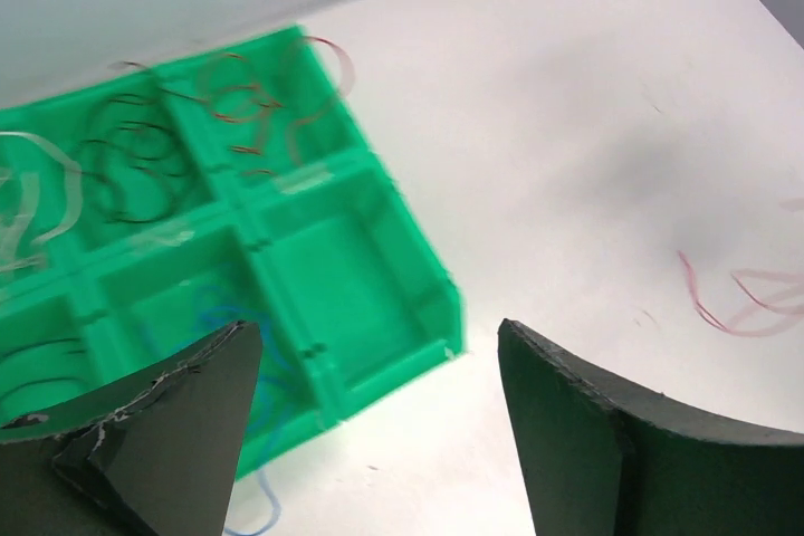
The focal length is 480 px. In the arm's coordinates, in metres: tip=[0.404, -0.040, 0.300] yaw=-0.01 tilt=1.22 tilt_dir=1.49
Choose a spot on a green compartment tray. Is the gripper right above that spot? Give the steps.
Green compartment tray: at (361, 278)
Where the gripper would land: (323, 391)
Gap right in the picture ≈ 0.035 m
Gap up in the picture ≈ 0.108 m
Picture right, in the arm's axes = (cos(yaw), sin(yaw)) = (cos(-0.01), sin(-0.01)) = (1.000, -0.010)
Picture up, in the arm's axes = (-sin(yaw), cos(yaw)) = (0.010, 1.000)
Move = gap right × picture right + gap up × picture up = 0.035 × (1.000, -0.010) + 0.108 × (0.010, 1.000) = (0.036, 0.108) m
New position = tip + move = (0.404, -0.040) + (0.036, 0.108) = (0.440, 0.068) m
Distance to move = √(0.036² + 0.108²) = 0.114 m
Lined up (within 0.02 m)? 0.114 ≥ 0.02, so no
